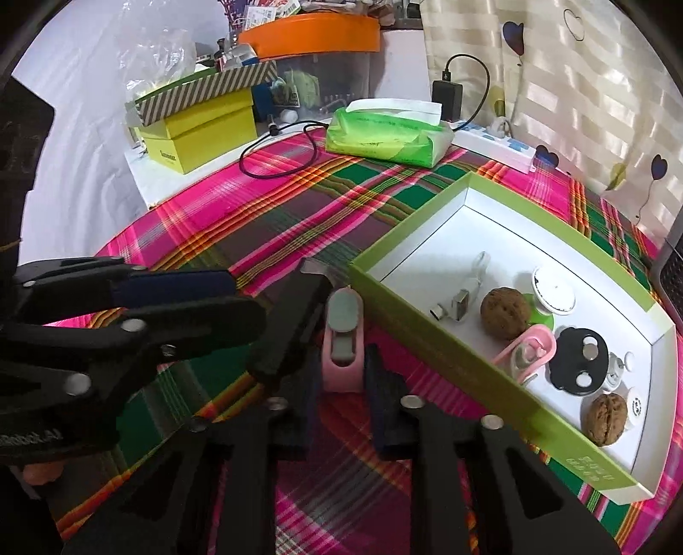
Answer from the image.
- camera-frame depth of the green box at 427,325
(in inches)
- 4.1 inches.
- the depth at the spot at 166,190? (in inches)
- 11.4 inches.
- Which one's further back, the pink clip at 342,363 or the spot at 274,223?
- The spot at 274,223.
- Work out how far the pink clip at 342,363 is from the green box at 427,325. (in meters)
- 0.040 meters.
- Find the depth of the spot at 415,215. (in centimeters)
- 14.7 centimeters.
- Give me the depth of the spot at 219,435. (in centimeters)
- 6.4 centimeters.
